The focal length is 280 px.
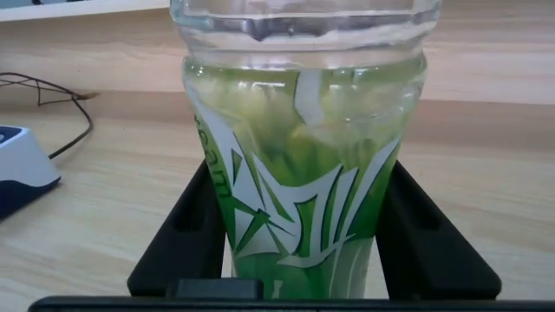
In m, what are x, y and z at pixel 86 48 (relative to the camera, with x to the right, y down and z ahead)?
(-0.406, -0.235, 0.602)

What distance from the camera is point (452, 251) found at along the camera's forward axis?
7.1 cm

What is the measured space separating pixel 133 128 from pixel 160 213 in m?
0.23

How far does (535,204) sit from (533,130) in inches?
5.65

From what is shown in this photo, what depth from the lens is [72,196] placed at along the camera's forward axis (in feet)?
0.99

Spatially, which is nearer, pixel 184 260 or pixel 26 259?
pixel 184 260

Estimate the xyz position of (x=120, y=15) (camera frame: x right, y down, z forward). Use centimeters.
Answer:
(-29.7, -27.2, 53.5)

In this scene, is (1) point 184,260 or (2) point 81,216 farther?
(2) point 81,216

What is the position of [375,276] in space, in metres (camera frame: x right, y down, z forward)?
(0.070, 0.084, 0.198)

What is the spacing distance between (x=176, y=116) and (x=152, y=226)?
0.25 metres

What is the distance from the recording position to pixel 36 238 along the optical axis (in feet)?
0.82

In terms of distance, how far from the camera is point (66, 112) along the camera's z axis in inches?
21.03

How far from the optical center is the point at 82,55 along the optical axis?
61.6cm

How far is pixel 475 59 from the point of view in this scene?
0.37 m

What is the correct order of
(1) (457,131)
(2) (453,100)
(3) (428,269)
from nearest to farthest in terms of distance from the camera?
(3) (428,269)
(1) (457,131)
(2) (453,100)

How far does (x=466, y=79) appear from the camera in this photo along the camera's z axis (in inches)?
15.40

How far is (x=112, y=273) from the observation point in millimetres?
213

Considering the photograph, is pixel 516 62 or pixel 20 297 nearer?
pixel 20 297

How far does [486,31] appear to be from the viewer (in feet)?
1.16

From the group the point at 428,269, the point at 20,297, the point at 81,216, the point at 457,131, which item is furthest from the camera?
the point at 457,131

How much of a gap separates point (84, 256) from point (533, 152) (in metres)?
0.44

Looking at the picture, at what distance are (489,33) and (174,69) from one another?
513 millimetres

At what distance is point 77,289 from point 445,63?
47.8 cm
